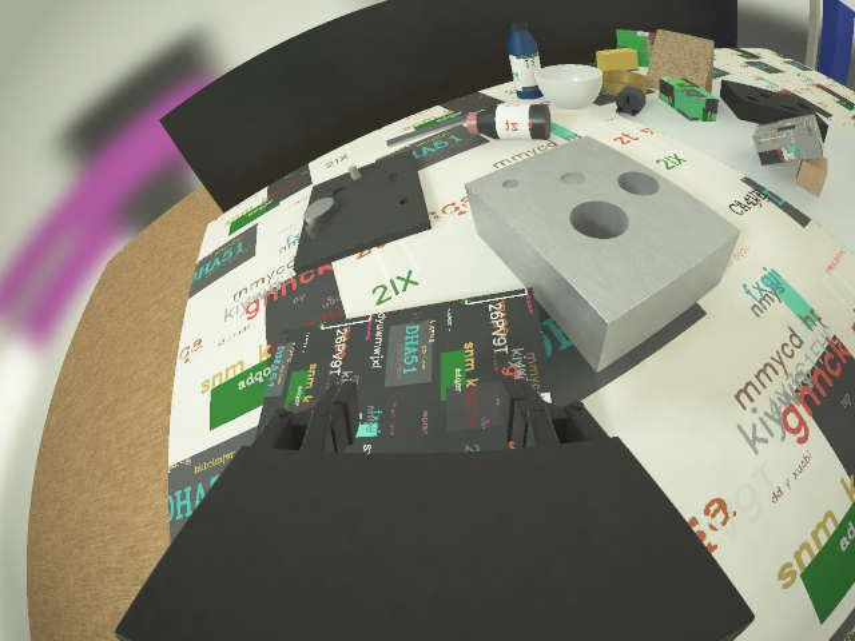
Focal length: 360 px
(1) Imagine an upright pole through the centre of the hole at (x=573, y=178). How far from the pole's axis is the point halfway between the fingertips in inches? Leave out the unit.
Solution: 8
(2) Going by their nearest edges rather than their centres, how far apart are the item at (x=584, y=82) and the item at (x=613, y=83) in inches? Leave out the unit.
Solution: 1
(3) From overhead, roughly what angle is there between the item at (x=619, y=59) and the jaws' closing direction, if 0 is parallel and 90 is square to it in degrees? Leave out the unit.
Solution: 14
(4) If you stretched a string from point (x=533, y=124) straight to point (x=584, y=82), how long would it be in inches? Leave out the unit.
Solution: 5
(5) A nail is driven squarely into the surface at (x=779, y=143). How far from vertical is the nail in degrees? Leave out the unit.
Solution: 90
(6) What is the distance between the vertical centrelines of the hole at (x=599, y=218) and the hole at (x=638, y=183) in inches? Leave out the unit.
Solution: 2
